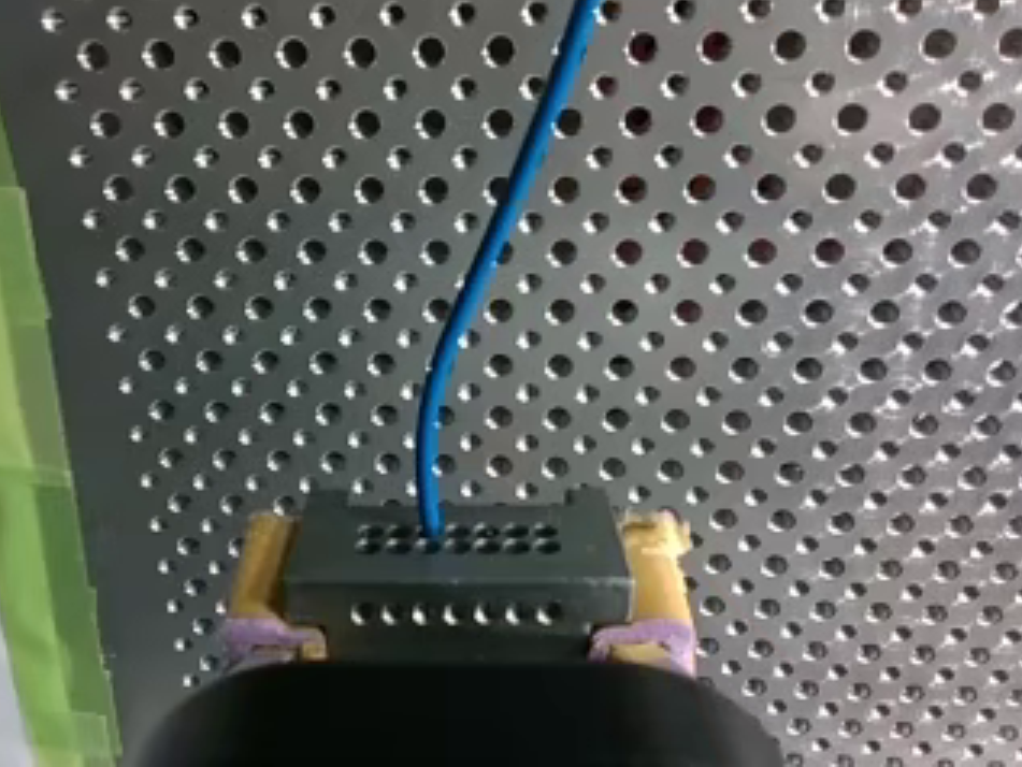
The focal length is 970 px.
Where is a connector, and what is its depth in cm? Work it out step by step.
Position in the image: (456, 581)
Edge pixels: (282, 575), (630, 575)
Size in pixels = 630 - 282 = 348 px
Physical size ≈ 4.0 cm
Depth = focal length * physical size / size in pixels = 970 * 4.0 / 348 = 11.1 cm
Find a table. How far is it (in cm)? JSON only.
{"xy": [807, 317], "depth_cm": 31.1}
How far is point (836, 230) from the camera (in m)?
0.29
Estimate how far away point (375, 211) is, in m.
0.30
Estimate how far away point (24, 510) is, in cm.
37.5
